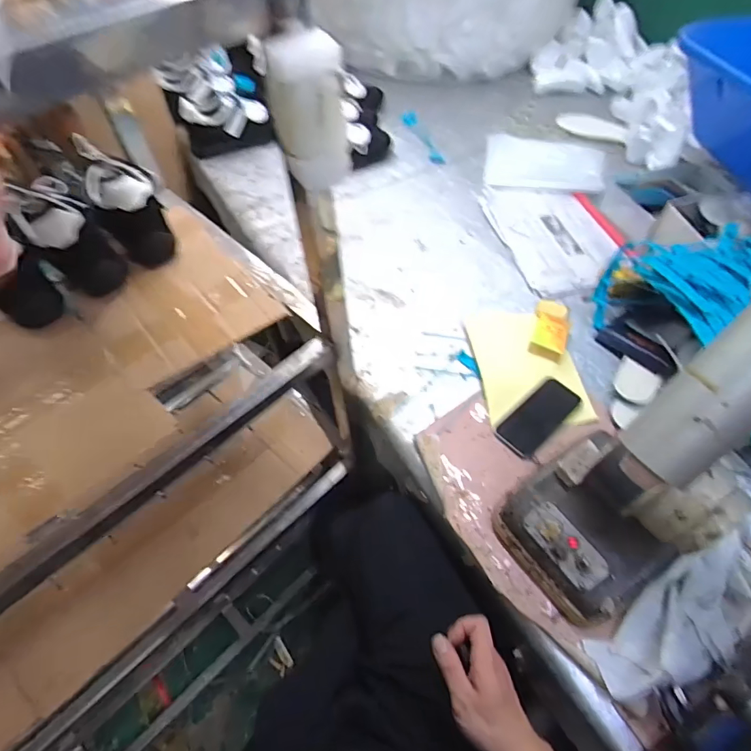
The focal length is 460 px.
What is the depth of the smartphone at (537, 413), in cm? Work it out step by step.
Edge pixels: (567, 387), (508, 448)
Actual span across the view ≈ 13.3 cm
Apparent span = √((567 - 508)² + (448 - 387)²) = 85 px
Depth = focal length × actual span / apparent span = 460 × 13.3 / 85 = 72.0 cm
